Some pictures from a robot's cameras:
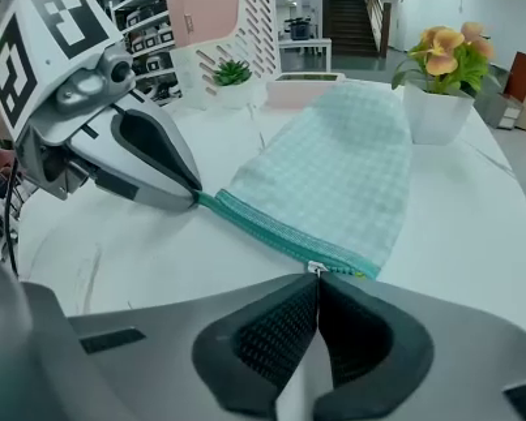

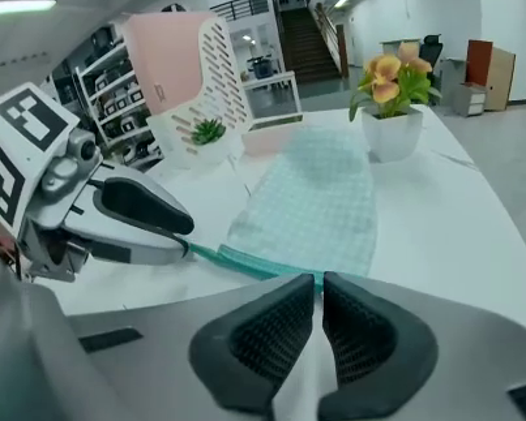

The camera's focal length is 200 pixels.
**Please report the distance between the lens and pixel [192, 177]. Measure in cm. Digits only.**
39.7

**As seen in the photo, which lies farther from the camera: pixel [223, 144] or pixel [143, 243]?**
pixel [223, 144]

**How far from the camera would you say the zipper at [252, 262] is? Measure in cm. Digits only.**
16.9

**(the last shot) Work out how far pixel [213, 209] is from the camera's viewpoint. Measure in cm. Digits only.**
28.7

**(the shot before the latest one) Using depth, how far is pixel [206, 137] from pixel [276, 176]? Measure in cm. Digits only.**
18.9

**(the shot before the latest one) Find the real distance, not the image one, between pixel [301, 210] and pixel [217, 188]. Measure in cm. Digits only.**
10.1

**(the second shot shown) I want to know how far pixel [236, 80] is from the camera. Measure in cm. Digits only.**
48.2

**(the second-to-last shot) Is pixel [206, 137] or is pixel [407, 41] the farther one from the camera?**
pixel [407, 41]

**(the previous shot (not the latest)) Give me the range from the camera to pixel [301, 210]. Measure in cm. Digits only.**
13.2

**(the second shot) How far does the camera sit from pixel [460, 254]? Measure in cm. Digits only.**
11.0

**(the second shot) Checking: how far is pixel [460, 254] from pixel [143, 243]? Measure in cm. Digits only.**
25.5

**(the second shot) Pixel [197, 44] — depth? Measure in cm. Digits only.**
36.3

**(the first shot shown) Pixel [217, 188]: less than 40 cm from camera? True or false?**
true

